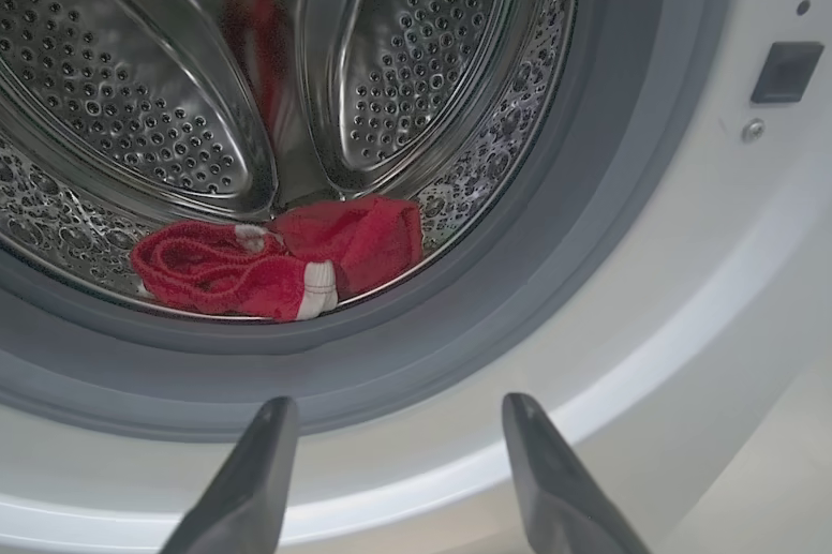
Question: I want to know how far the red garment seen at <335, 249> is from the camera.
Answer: About 29.0 cm from the camera.

